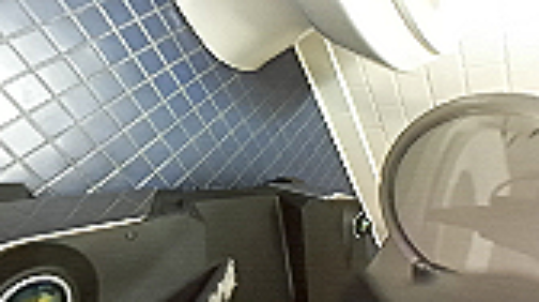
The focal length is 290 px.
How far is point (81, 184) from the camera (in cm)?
47.9
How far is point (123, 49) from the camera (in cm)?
52.4
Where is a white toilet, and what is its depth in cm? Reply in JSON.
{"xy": [393, 30], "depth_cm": 40.0}
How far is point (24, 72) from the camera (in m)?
0.427
